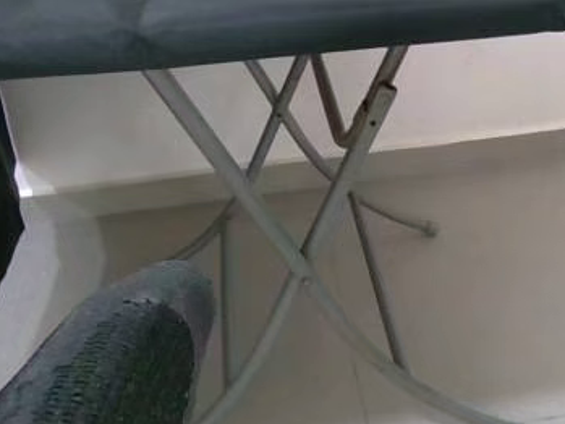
direct distance the surface at (266, 81)–the surface at (60, 403): 108.9cm
depth at the surface at (65, 366): 7.5cm
the surface at (284, 233) distance to camera: 78.0cm
